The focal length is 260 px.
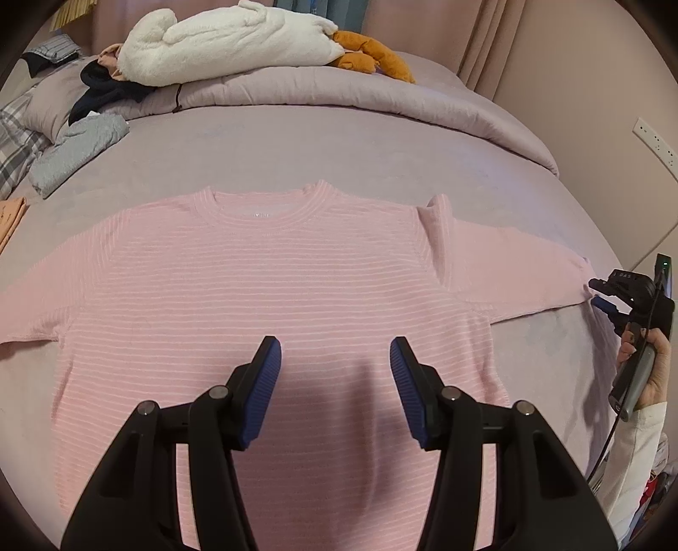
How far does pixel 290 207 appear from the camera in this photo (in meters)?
0.252

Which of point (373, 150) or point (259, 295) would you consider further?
point (373, 150)

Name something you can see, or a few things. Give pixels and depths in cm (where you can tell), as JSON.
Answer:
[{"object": "white plush toy", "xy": [237, 38]}, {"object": "rolled quilt", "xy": [381, 98], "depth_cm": 45.2}]

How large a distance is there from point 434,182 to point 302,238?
0.757 feet

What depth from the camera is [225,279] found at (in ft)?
0.629

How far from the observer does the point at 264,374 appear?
90 millimetres

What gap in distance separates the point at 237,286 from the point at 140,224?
0.473 ft

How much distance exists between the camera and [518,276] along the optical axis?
263 millimetres

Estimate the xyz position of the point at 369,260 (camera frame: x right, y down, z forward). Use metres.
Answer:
(0.026, -0.015, 0.226)

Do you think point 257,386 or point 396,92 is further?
point 396,92

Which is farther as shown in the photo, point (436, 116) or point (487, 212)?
point (436, 116)

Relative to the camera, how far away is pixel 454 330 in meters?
0.202

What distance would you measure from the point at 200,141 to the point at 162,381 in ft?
1.165

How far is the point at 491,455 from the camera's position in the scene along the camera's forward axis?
138 mm

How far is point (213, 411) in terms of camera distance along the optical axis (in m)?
0.063

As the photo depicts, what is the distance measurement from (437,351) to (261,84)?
0.557 metres

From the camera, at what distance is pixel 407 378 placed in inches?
3.56

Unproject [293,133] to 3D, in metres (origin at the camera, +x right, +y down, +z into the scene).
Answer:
(-0.074, -0.230, 0.366)
